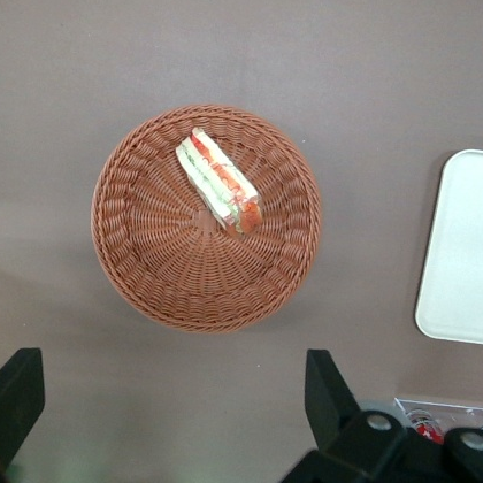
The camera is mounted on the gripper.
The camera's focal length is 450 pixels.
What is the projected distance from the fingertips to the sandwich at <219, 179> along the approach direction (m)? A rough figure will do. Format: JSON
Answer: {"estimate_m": 0.37}
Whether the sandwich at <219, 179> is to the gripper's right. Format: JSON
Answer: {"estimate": true}
